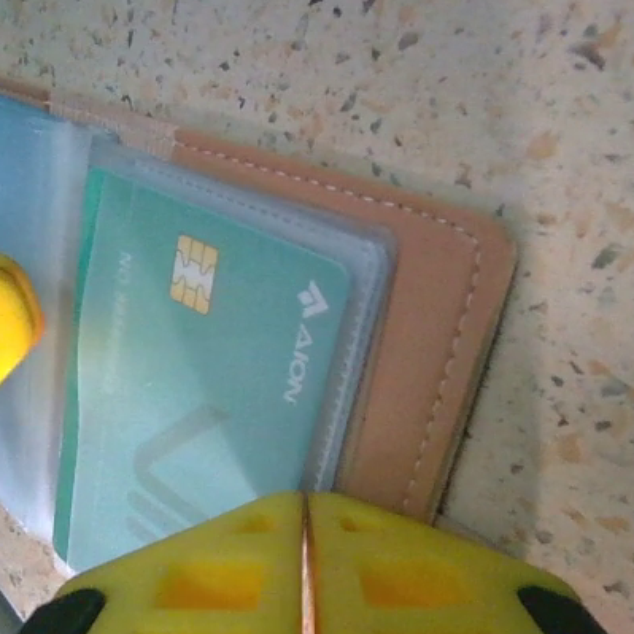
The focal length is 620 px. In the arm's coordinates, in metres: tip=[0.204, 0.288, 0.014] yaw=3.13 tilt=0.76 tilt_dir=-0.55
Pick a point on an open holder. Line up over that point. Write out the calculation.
Open holder: pixel (423, 318)
Spot straight below the gripper: (332, 508)
Offset right in the picture ≈ 0.018 m
Offset up in the picture ≈ 0.032 m
Picture right, in the arm's axes = (cos(yaw), sin(yaw)) = (cos(3.13), sin(3.13)) = (-1.000, 0.012)
Picture up, in the arm's axes = (-sin(yaw), cos(yaw)) = (-0.012, -1.000)
Move = offset right * picture right + offset up * picture up = 0.018 * (-1.000, 0.012) + 0.032 * (-0.012, -1.000) = (-0.018, -0.032) m
Goal = tip + move = (0.204, 0.288) + (-0.018, -0.032) = (0.186, 0.256) m
Distance to move = sqrt((-0.018)^2 + (-0.032)^2) = 0.037 m
Lined up already (within 0.02 m)? 0.037 >= 0.02, so no
